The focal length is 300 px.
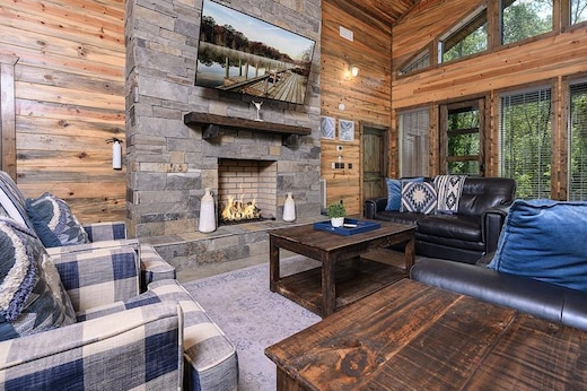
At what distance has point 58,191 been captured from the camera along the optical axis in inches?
124

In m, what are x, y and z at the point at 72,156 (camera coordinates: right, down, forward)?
(-2.19, -0.40, 3.20)

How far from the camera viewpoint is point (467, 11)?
4.65 metres

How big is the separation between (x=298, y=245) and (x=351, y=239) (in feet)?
1.23

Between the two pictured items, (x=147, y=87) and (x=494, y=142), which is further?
(x=494, y=142)

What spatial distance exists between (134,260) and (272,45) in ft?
9.51

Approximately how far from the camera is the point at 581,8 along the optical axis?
3573mm

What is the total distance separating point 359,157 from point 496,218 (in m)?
3.19

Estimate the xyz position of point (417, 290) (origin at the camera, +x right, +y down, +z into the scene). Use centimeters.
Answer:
(42, 32, 100)

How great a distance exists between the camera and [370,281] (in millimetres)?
2358

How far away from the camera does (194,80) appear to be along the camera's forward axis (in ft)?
10.4

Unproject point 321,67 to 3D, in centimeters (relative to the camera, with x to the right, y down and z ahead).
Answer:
(47, -210, 475)

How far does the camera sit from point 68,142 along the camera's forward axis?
317cm

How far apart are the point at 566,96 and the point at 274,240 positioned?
4462 millimetres

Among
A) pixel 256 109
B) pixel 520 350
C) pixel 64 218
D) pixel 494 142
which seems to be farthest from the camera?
pixel 494 142

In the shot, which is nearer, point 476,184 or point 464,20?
point 476,184

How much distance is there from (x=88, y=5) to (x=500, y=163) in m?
5.68

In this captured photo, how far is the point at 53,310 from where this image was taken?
2.90 ft

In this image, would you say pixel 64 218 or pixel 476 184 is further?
pixel 476 184

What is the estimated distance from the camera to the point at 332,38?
16.0 ft

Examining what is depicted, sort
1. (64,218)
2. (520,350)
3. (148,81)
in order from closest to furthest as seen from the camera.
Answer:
1. (520,350)
2. (64,218)
3. (148,81)

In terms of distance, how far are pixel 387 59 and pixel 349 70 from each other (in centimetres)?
127

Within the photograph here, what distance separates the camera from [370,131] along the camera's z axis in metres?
5.72
